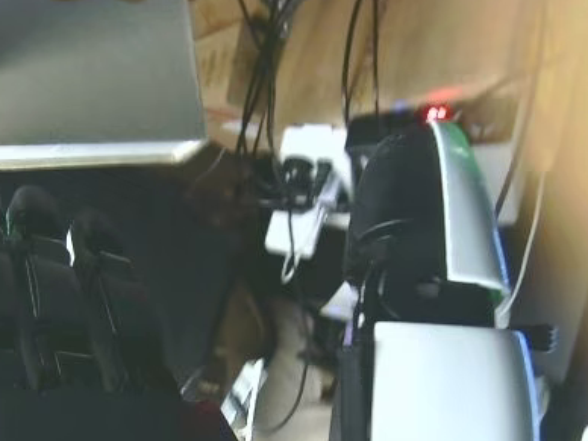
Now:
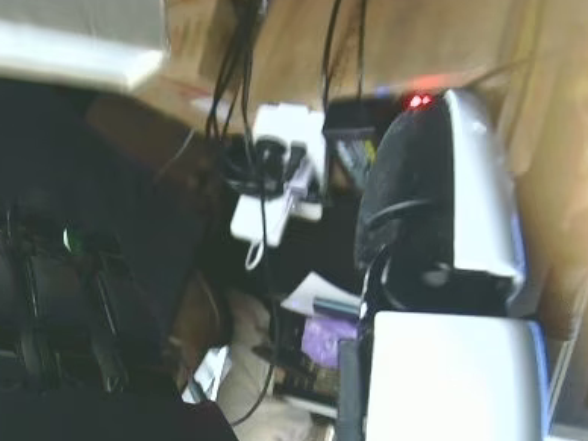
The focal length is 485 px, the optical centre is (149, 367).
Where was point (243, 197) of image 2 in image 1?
[275, 213]
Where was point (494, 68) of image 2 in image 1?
[506, 77]
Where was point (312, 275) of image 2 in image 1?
[345, 283]
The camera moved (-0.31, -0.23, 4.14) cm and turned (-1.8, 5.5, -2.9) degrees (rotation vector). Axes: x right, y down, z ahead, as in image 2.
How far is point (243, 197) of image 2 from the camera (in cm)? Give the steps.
In image 1: (275, 213)
Lens distortion: small
With the camera's turn undone = (275, 213) rotated by (1.8, -5.5, 2.9) degrees = (235, 205)
Parallax in x = 235 - 243 = -8 px, too small to triangulate
Depth ≈ 72.8 cm
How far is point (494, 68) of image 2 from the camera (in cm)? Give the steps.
In image 1: (506, 77)
Lens distortion: too large to triangulate
Depth ≈ 41.5 cm
